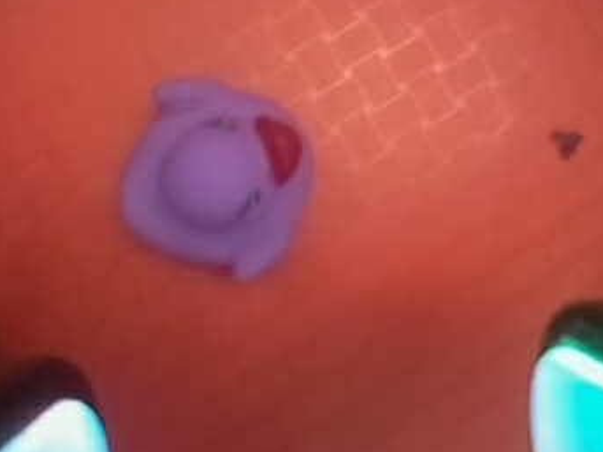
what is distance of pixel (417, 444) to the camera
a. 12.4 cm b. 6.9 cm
a
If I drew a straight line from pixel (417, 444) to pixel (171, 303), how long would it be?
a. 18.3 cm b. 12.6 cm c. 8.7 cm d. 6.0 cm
d
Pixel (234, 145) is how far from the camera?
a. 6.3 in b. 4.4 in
b
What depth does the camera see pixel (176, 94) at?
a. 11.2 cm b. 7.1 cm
a
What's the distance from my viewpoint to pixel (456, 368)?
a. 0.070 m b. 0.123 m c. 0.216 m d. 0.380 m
b
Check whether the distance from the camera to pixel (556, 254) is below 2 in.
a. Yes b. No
b
